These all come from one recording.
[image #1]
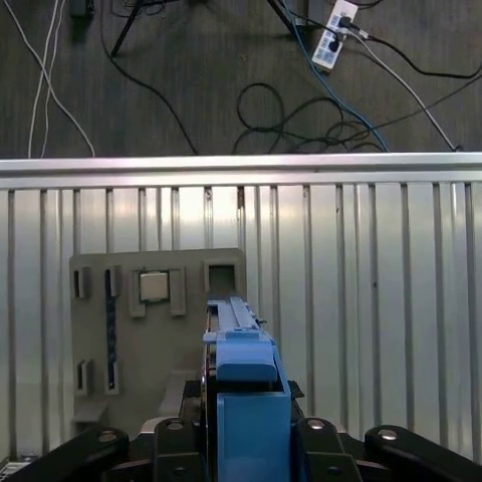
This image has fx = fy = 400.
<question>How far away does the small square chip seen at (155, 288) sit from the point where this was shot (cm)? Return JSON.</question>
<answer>{"answer_cm": 46.3}</answer>
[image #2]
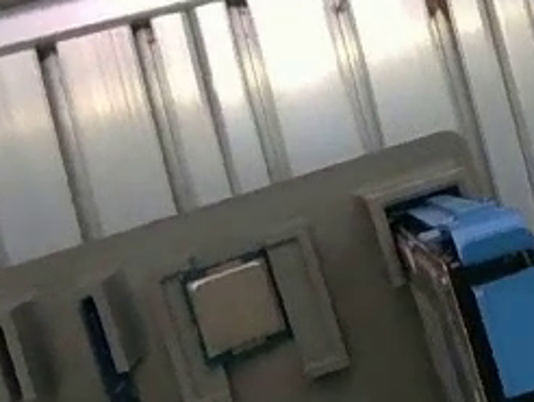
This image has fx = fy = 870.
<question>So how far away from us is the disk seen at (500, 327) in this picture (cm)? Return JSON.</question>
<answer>{"answer_cm": 19.2}</answer>
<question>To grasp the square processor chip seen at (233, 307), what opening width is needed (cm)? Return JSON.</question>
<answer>{"answer_cm": 3.2}</answer>
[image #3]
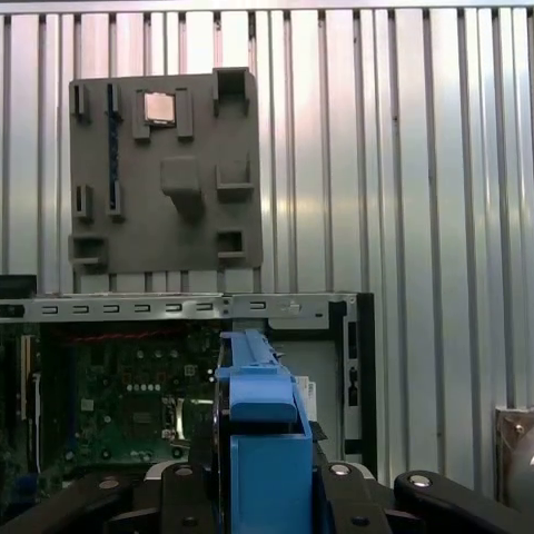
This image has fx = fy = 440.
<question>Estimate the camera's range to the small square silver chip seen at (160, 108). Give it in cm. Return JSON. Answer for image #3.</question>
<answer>{"answer_cm": 47.8}</answer>
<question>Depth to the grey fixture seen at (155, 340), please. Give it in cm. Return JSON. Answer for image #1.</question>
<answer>{"answer_cm": 46.9}</answer>
